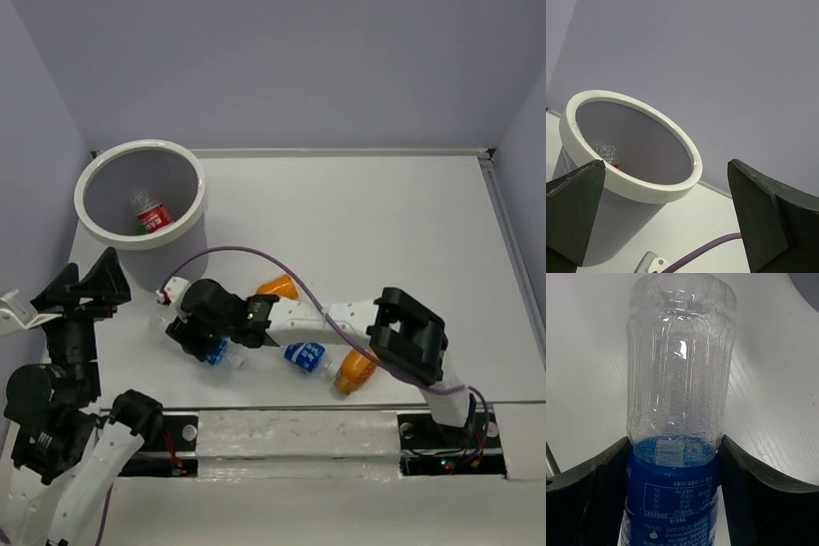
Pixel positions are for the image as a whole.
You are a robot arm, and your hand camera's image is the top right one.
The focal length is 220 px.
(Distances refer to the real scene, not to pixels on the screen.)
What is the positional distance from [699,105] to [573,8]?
0.467 metres

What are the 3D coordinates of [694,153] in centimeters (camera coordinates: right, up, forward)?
(2.3, -3.3, 43.9)

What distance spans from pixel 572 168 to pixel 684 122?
53.6cm

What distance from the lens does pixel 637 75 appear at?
2.336ft

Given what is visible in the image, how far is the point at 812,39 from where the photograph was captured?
67.0cm

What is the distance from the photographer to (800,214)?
0.066 metres

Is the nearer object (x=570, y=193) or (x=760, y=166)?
(x=570, y=193)

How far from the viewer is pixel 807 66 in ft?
2.329

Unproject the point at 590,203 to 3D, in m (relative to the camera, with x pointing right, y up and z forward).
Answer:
(-0.052, -0.038, 0.123)

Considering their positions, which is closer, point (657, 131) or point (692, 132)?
point (657, 131)

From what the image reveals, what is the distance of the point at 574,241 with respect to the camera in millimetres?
104

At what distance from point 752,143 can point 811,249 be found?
2.697 feet

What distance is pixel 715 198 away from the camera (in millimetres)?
882

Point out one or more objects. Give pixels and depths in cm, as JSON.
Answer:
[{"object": "bin", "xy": [633, 190], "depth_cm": 28.0}]

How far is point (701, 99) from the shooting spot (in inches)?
29.88

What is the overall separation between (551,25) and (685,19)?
1.146ft

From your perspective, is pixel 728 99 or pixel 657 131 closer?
pixel 657 131

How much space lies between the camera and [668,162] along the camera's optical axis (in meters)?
0.478
